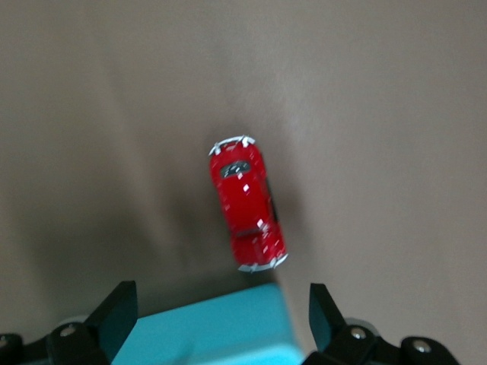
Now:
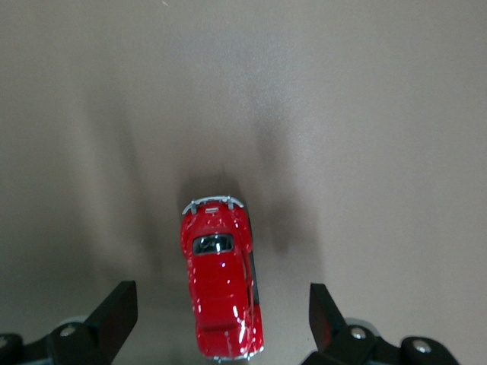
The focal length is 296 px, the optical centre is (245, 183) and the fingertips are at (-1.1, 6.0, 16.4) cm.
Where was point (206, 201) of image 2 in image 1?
[226, 143]
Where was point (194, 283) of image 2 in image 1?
[224, 201]
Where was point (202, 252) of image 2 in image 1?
[227, 176]
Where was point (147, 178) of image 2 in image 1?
[178, 133]
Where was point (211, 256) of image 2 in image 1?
[234, 177]
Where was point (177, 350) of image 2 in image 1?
[215, 270]
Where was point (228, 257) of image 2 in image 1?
[247, 177]
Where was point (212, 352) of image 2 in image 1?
[244, 259]
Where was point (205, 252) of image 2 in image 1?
[229, 174]
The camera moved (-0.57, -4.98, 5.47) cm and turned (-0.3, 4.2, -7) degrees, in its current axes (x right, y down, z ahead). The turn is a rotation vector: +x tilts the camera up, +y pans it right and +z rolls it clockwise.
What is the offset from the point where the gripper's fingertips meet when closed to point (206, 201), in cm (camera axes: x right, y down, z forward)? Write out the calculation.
Match in image 1: (226, 143)
Lens distortion: small
Without the rotation = (226, 143) rotated by (0.3, -4.2, 7) degrees = (209, 138)
Parallax in y = 138 − 201 = -63 px
Pixels from centre = 138 − 183 = -45 px
Depth = (focal length × move down − pixels from centre × move ahead) ÷ parallax = (296 × (-4.98) − (-45) × 5.47) ÷ (-63) = (-1474.08 − (-246.15)) ÷ (-63) = -1227.93 ÷ (-63) = 19.5 cm
Right of the camera = (x − centre x) × depth ÷ focal length = (206 − 245) × 19.5 ÷ 296 = -2.6 cm
Down from the camera = (y − centre y) × depth ÷ focal length = (201 − 183) × 19.5 ÷ 296 = 1.2 cm
Offset = (right, down, depth) − fingertips = (-2.6, 1.2, 19.5) − (-1.1, 6.0, 16.4) = (-1.5, -4.8, 3.1) cm
Between the fingers? no
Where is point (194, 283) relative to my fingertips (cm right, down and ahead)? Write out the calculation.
Match in image 1: (224, 201)
Lens distortion: small
Without the rotation = (224, 201) rotated by (0.3, -4.2, 7) degrees = (200, 196)
Parallax in y = 196 − 283 = -87 px
Pixels from centre = 196 − 183 = 13 px
Depth = (focal length × move down − pixels from centre × move ahead) ÷ parallax = (296 × (-4.98) − 13 × 5.47) ÷ (-87) = (-1474.08 − 71.11) ÷ (-87) = -1545.19 ÷ (-87) = 17.8 cm
Right of the camera = (x − centre x) × depth ÷ focal length = (194 − 245) × 17.8 ÷ 296 = -3.1 cm
Down from the camera = (y − centre y) × depth ÷ focal length = (283 − 183) × 17.8 ÷ 296 = 6.0 cm
Offset = (right, down, depth) − fingertips = (-3.1, 6.0, 17.8) − (-1.1, 6.0, 16.4) = (-2.0, 0.0, 1.4) cm
Between the fingers? maybe
